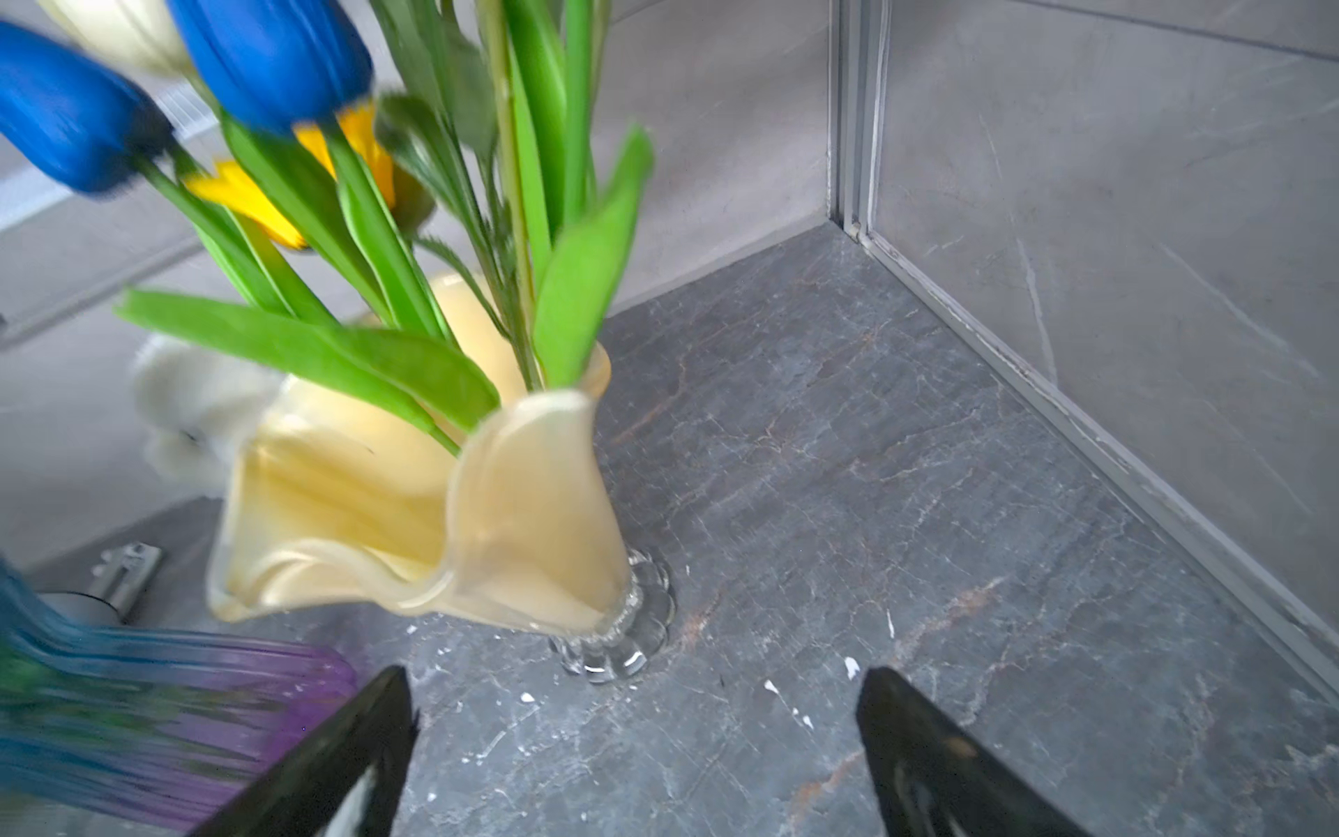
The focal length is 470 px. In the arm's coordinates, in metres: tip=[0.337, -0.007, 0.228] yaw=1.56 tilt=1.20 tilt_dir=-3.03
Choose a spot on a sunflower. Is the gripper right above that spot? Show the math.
Sunflower: at (230, 190)
Spot straight below the gripper: (764, 794)
Offset right in the image: about -0.119 m
Offset up in the image: about 0.125 m
Image right, in the arm's axes = (cos(yaw), sin(yaw)) = (cos(1.56), sin(1.56)) = (0.011, 1.000)
Image up, in the arm's axes = (-sin(yaw), cos(yaw)) = (-1.000, 0.011)
Move = offset right * image right + offset up * image up = -0.119 * (0.011, 1.000) + 0.125 * (-1.000, 0.011) = (-0.126, -0.118) m
Goal = tip + move = (0.337, -0.007) + (-0.126, -0.118) = (0.211, -0.125) m
Distance to move = sqrt((-0.126)^2 + (-0.118)^2) = 0.173 m
Lined up (within 0.02 m)? 0.173 >= 0.02, so no
